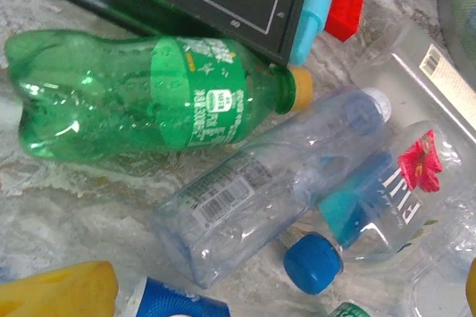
1. Would sliding the green plastic bottle at pixel column 103, row 98 rightward in the image start closing the horizontal gap to the yellow cap at pixel column 301, row 75?
yes
2. Which way would a fan aimed from the green plastic bottle at pixel column 103, row 98 at the yellow cap at pixel column 301, row 75 push the air, right or left as seen by the camera?
right
3. If the green plastic bottle at pixel column 103, row 98 gets picked up only if it is not farther from the camera than the yellow cap at pixel column 301, row 75, does the green plastic bottle at pixel column 103, row 98 get picked up?
yes
4. Sorting detections by x ascending, would the blue cap at pixel column 313, row 262 come after or before an object sitting exactly at the image centre?
after
